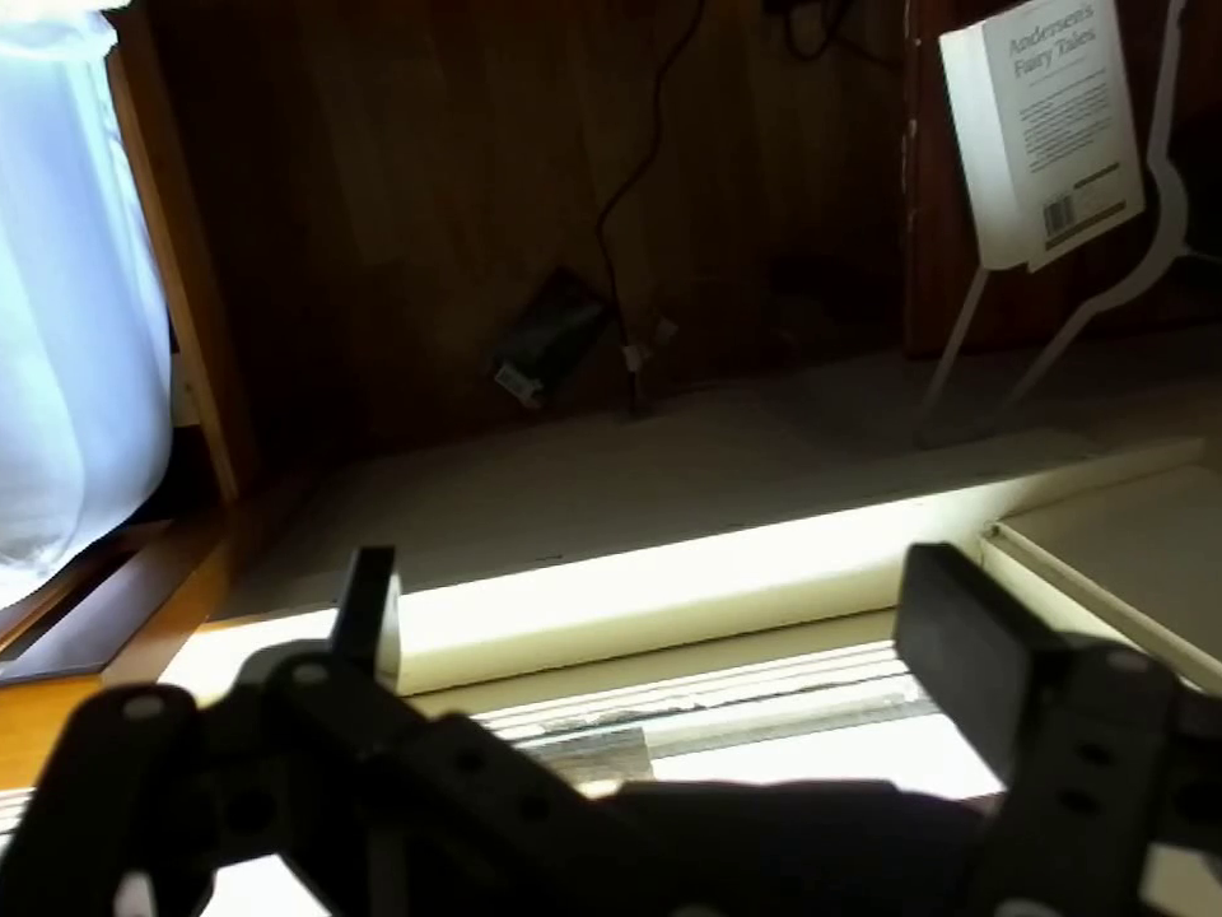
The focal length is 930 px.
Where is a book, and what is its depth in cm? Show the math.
Location: (1038, 59)
Endpoints: (960, 148), (1132, 117)
Span in pixels = √((1132 − 960)² + (148 − 117)²) = 175 px
True span ≈ 13.6 cm
Depth = focal length × true span / span in pixels = 930 × 13.6 / 175 = 72.3 cm
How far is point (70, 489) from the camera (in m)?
0.647
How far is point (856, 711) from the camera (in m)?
0.688
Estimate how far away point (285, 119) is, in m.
1.254
